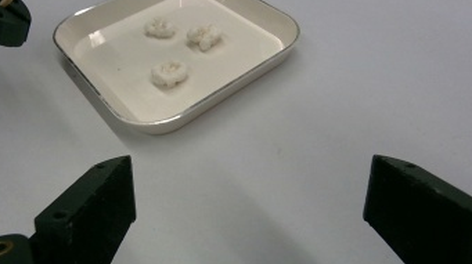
Q: Seen from the camera, is the motion right or left when the hand shifts sideways from where the white cauliflower floret seen at [204, 36] is to where the stick seen at [6, 2] is?
A: left
Q: If someone denied that the white cauliflower floret seen at [204, 36] is farther from the camera than the stick seen at [6, 2], would they be right or wrong?
A: wrong
Q: From the camera's view, which side of the white cauliflower floret seen at [204, 36] faces away from the stick seen at [6, 2], right or left, so a sideways reach there won't hit the stick seen at [6, 2]?
A: right
Q: If the camera fired its flash, would the stick seen at [6, 2] catch more of that light than the white cauliflower floret seen at [204, 36]?
A: yes
